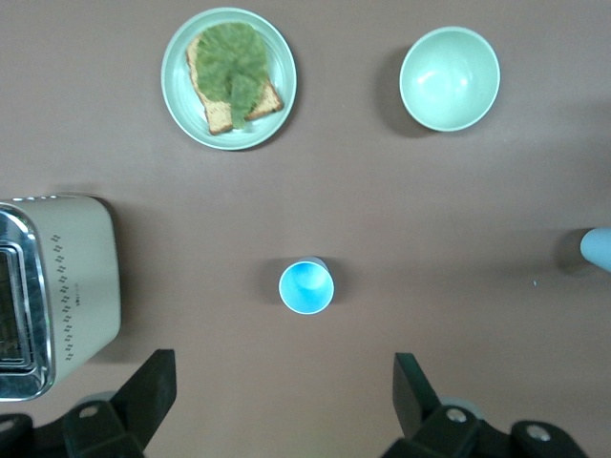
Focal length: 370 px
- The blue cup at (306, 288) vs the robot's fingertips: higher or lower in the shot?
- higher
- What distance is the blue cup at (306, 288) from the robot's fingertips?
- 42.7 centimeters
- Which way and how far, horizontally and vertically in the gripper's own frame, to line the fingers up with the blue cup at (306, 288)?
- right by 0.7 centimeters, down by 6.3 centimeters
